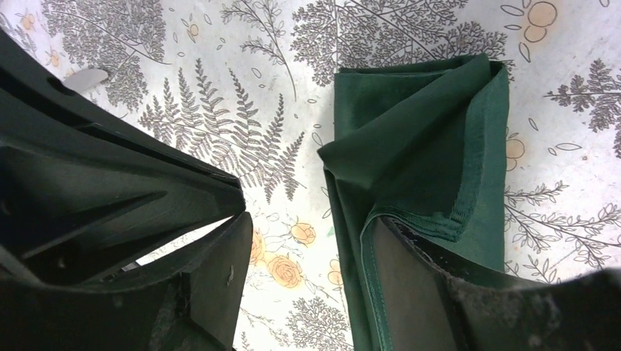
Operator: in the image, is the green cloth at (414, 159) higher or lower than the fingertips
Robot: Higher.
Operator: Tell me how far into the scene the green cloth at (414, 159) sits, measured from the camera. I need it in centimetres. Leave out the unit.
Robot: 15.2
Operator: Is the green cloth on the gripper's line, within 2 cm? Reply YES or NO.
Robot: NO.
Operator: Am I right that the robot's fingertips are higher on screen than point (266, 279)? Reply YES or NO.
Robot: YES.
